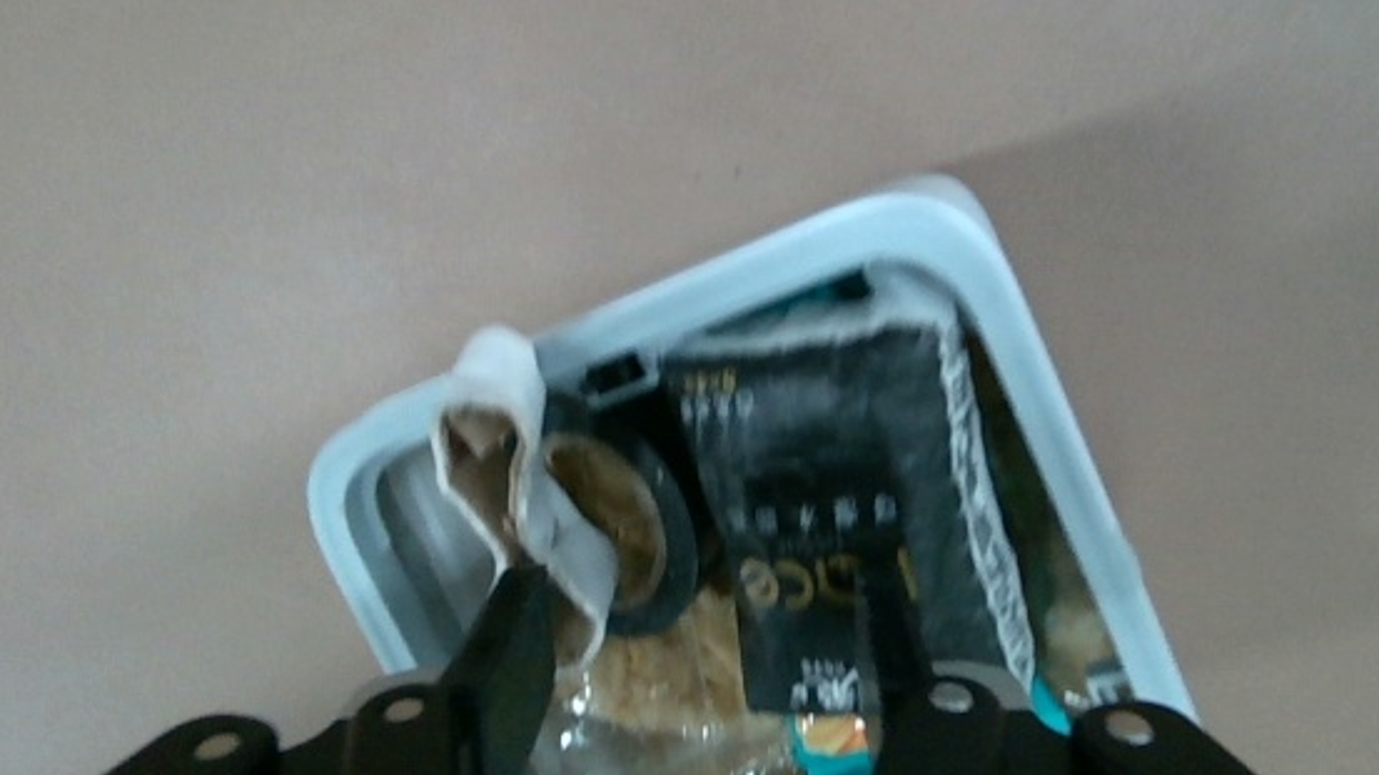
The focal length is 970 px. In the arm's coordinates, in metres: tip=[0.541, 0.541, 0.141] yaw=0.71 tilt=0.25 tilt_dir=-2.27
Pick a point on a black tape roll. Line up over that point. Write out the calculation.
Black tape roll: pixel (667, 559)
Where the gripper would land: (732, 558)
Gap right in the picture ≈ -0.010 m
Gap up in the picture ≈ 0.002 m
Picture right, in the arm's axes = (cos(yaw), sin(yaw)) = (cos(0.71), sin(0.71)) = (0.758, 0.652)
Picture up, in the arm's axes = (-sin(yaw), cos(yaw)) = (-0.652, 0.758)
Move = gap right × picture right + gap up × picture up = -0.010 × (0.758, 0.652) + 0.002 × (-0.652, 0.758) = (-0.009, -0.005) m
Target = tip + move = (0.541, 0.541) + (-0.009, -0.005) = (0.532, 0.536) m
Length of the move = √((-0.009)² + (-0.005)²) = 0.010 m
Lined up before the move (within 0.02 m)? 0.010 < 0.02, so yes
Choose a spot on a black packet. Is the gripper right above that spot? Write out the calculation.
Black packet: pixel (824, 469)
Where the gripper would land: (732, 558)
Gap right in the picture ≈ 0.022 m
Gap up in the picture ≈ 0.029 m
Picture right, in the arm's axes = (cos(yaw), sin(yaw)) = (cos(0.71), sin(0.71)) = (0.758, 0.652)
Picture up, in the arm's axes = (-sin(yaw), cos(yaw)) = (-0.652, 0.758)
Move = gap right × picture right + gap up × picture up = 0.022 × (0.758, 0.652) + 0.029 × (-0.652, 0.758) = (-0.002, 0.036) m
Target = tip + move = (0.541, 0.541) + (-0.002, 0.036) = (0.539, 0.577) m
Length of the move = √((-0.002)² + 0.036²) = 0.036 m
Lined up (within 0.02 m)? 0.036 ≥ 0.02, so no
